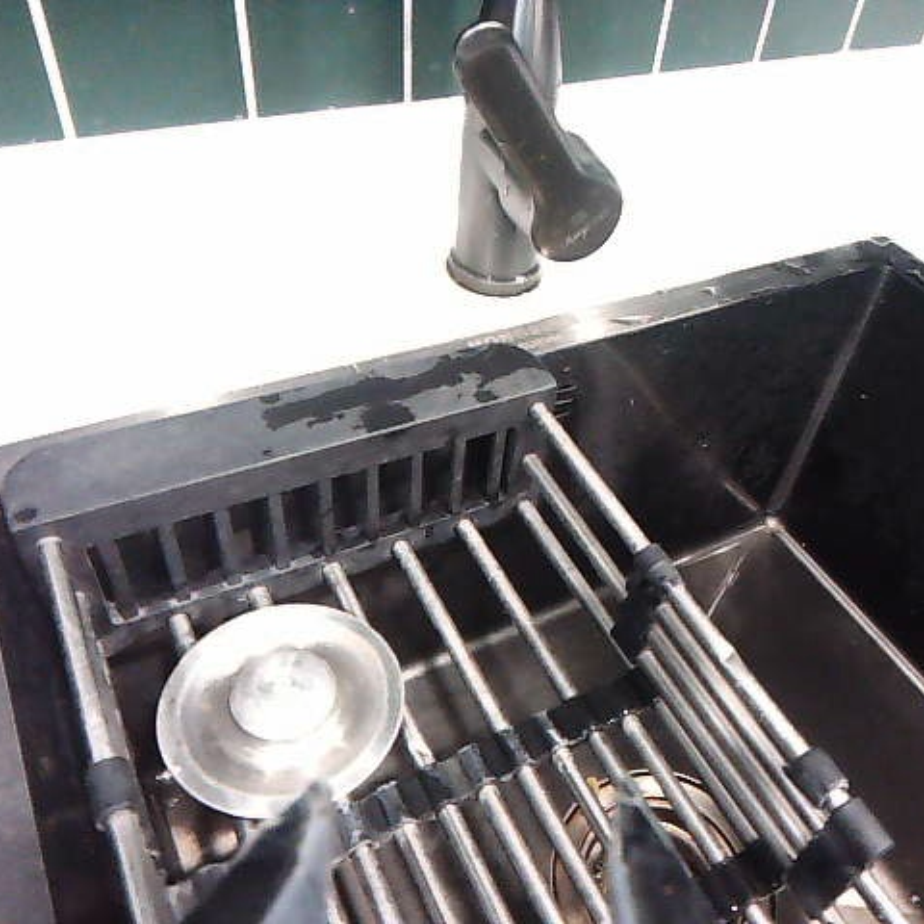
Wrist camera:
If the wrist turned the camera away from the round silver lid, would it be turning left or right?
right
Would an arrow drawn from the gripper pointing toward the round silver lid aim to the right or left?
left
